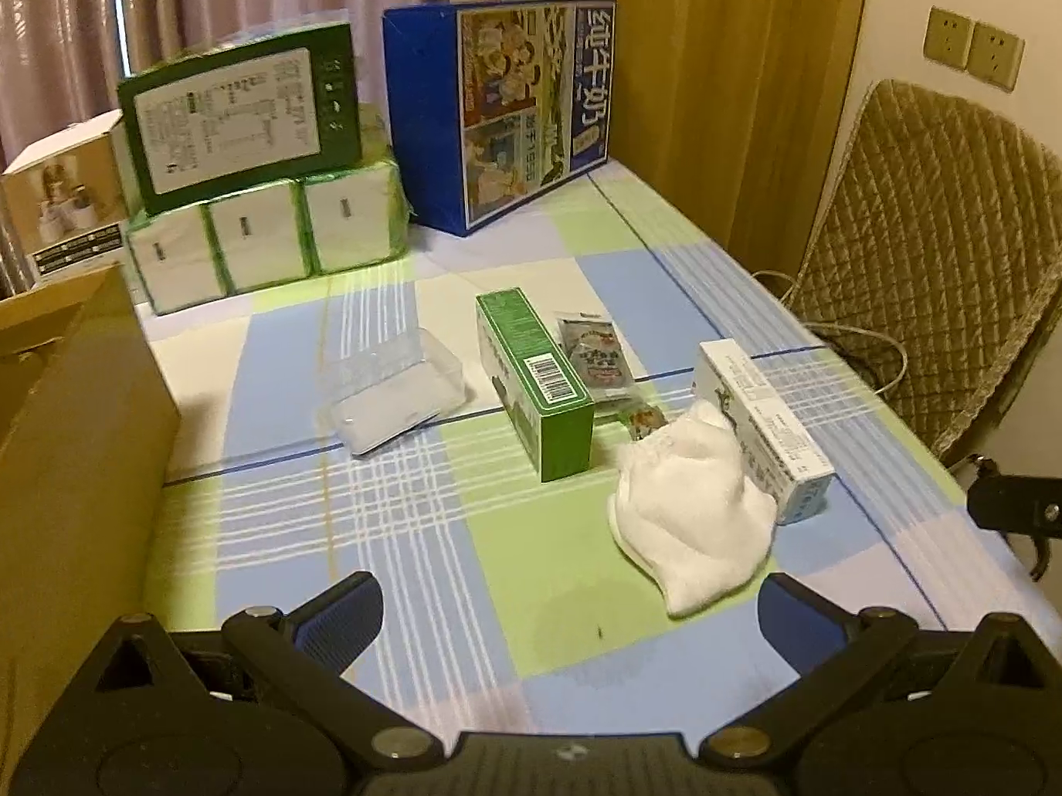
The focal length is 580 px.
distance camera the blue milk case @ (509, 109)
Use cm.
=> Maybe 49.2 cm.
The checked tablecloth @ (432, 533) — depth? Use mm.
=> Approximately 301 mm.
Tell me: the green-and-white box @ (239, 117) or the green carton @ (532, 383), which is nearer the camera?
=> The nearer one is the green carton.
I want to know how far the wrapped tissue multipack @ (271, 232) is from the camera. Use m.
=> 0.431 m.
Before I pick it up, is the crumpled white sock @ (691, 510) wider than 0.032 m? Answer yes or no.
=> Yes.
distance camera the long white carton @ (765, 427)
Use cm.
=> Looks like 31.5 cm.
